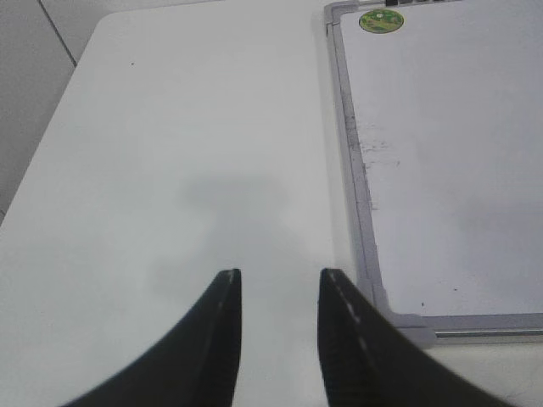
How far does the camera sit from the white table near [170, 153]?
a) 9.6 centimetres
b) 20.3 centimetres
c) 42.6 centimetres
=> c
How far do you reckon the white table near [170, 153] is from the surface at [512, 71]?
a) 36.6 centimetres
b) 94.8 centimetres
c) 58.9 centimetres
d) 152.6 centimetres
=> a
I'd like the distance from the camera to the surface at [217, 123].
a) 81.5 centimetres
b) 148.5 centimetres
c) 24.5 centimetres
d) 44.7 centimetres
=> d
Find the real distance, not the image one, between the surface at [217, 123] and the surface at [66, 251].
a) 12.6 centimetres
b) 44.2 centimetres
c) 19.2 centimetres
d) 29.1 centimetres
=> c
Find the distance between the surface at [260, 367] and the camera.
a) 28.3 centimetres
b) 51.9 centimetres
=> a
Roughly how far is the surface at [205, 258] from the surface at [260, 367] in the actual scene?
a) 9.9 centimetres
b) 14.7 centimetres
=> a
What distance is the surface at [66, 251] from the camera at?
a) 7.8 centimetres
b) 13.1 centimetres
c) 36.3 centimetres
d) 21.8 centimetres
=> c
What is the distance between the camera and the surface at [279, 105]?
a) 18.8 centimetres
b) 45.4 centimetres
c) 29.2 centimetres
=> b
